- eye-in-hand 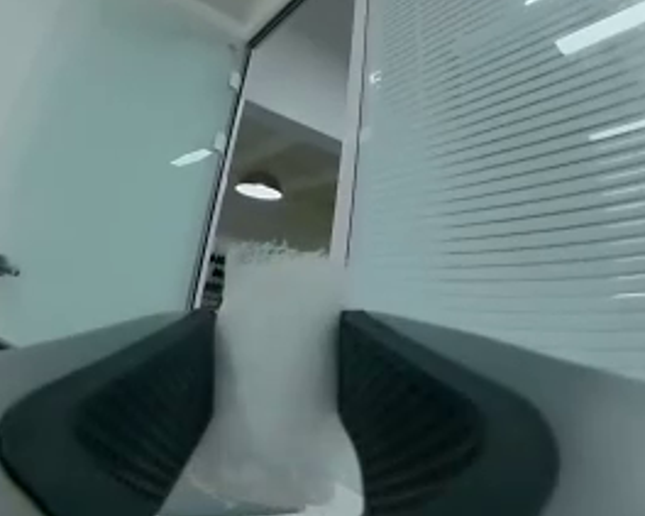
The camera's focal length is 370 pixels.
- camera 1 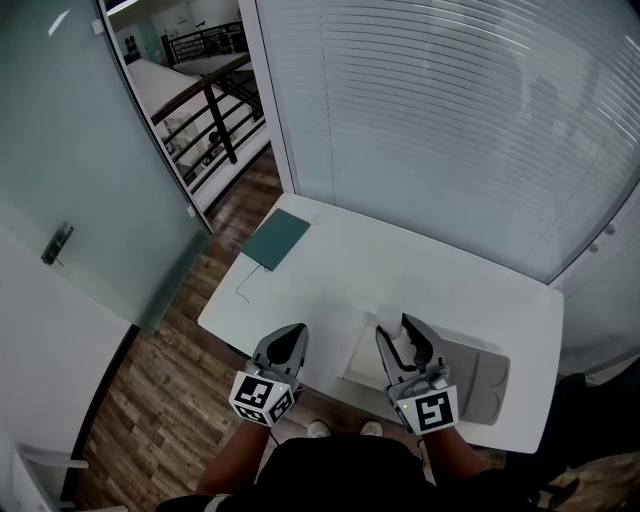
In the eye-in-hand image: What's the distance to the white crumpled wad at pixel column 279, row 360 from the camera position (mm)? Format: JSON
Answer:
{"answer_mm": 118}
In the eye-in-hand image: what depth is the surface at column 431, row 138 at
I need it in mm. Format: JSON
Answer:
{"answer_mm": 666}
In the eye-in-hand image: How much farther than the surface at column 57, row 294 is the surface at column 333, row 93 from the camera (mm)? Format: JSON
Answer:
{"answer_mm": 1090}
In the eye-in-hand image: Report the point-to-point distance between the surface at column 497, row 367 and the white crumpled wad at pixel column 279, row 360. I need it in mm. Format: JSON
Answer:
{"answer_mm": 61}
